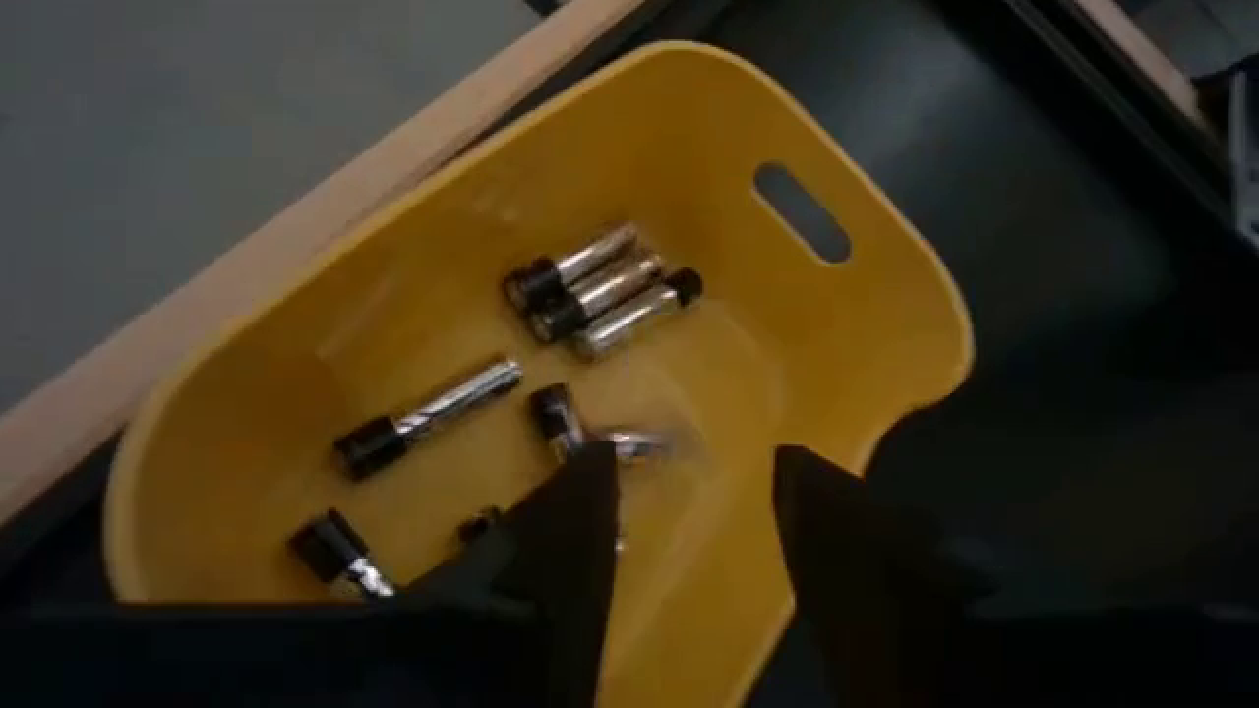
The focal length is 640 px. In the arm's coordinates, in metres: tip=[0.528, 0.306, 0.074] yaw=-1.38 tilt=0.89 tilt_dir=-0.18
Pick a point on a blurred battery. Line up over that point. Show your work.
Blurred battery: at (634, 449)
Going straight down, the gripper lands at: (579, 532)
Offset right in the picture ≈ 0.012 m
Offset up in the picture ≈ 0.022 m
Picture right, in the arm's axes = (cos(yaw), sin(yaw)) = (cos(-1.38), sin(-1.38)) = (0.190, -0.982)
Picture up, in the arm's axes = (-sin(yaw), cos(yaw)) = (0.982, 0.190)
Move = offset right · picture right + offset up · picture up = 0.012 · (0.190, -0.982) + 0.022 · (0.982, 0.190) = (0.024, -0.008) m
Goal = tip + move = (0.528, 0.306) + (0.024, -0.008) = (0.552, 0.298) m
Distance to move = √(0.024² + (-0.008)²) = 0.025 m
Lined up before the move (within 0.02 m)? 0.025 ≥ 0.02, so no
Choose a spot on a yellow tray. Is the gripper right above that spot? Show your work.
Yellow tray: at (866, 256)
Going straight down, the gripper lands at: (579, 532)
Offset right in the picture ≈ 0.054 m
Offset up in the picture ≈ 0.063 m
Picture right, in the arm's axes = (cos(yaw), sin(yaw)) = (cos(-1.38), sin(-1.38)) = (0.190, -0.982)
Picture up, in the arm's axes = (-sin(yaw), cos(yaw)) = (0.982, 0.190)
Move = offset right · picture right + offset up · picture up = 0.054 · (0.190, -0.982) + 0.063 · (0.982, 0.190) = (0.072, -0.041) m
Goal = tip + move = (0.528, 0.306) + (0.072, -0.041) = (0.600, 0.265) m
Distance to move = √(0.072² + (-0.041)²) = 0.083 m
Lined up (within 0.02 m)? 0.083 ≥ 0.02, so no
